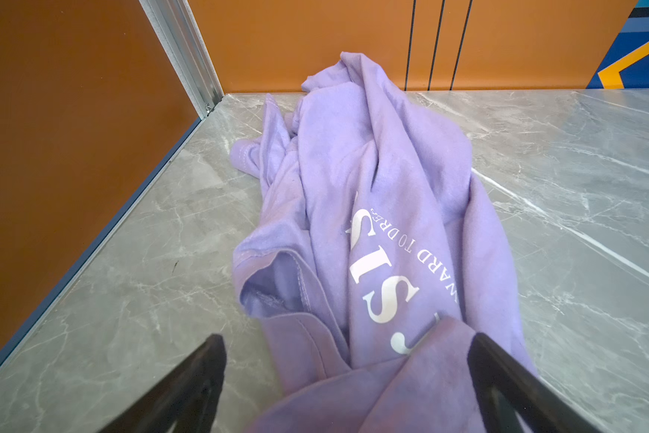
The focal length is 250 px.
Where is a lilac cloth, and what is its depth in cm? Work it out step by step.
Pixel: (373, 267)
Edge pixels: (233, 262), (503, 231)
Apparent size = √((503 - 233)² + (262 - 231)²) = 272 px
Actual size ≈ 18.4 cm
Depth = focal length × actual size / apparent size = 250 × 18.4 / 272 = 16.9 cm
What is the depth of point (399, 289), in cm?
15.6
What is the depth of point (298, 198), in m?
0.20
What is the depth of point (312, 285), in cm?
16.3
